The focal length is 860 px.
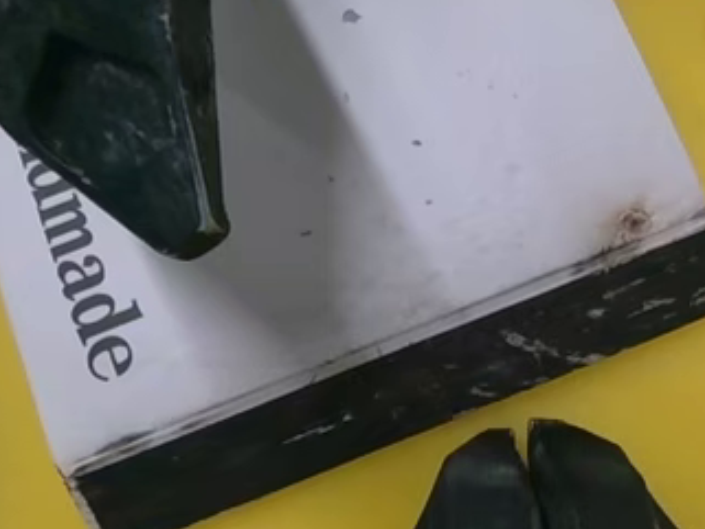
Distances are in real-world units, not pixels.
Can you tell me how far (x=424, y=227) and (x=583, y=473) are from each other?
36 millimetres

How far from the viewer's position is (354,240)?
103mm

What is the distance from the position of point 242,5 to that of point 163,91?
0.152 feet

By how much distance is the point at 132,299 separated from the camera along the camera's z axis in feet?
0.34

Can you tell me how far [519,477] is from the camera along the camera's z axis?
8.1 cm

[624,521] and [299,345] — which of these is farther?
[299,345]

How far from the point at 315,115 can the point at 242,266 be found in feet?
0.07

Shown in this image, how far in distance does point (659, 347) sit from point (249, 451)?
5.1 cm

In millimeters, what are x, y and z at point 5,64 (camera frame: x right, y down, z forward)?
(-28, -16, 76)

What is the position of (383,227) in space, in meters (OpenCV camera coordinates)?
(0.004, -0.004, 0.103)

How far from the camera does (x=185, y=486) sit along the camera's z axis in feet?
0.33

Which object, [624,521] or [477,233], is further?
[477,233]

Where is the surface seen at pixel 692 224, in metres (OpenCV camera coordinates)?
(0.040, -0.005, 0.099)

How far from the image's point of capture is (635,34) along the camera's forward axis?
4.94 inches

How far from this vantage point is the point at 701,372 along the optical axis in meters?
0.10

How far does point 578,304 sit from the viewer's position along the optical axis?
100mm

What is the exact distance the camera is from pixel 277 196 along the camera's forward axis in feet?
0.35

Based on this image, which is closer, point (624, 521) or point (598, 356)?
point (624, 521)

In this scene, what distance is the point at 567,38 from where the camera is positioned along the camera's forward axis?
0.358 feet

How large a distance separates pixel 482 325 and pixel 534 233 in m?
0.01
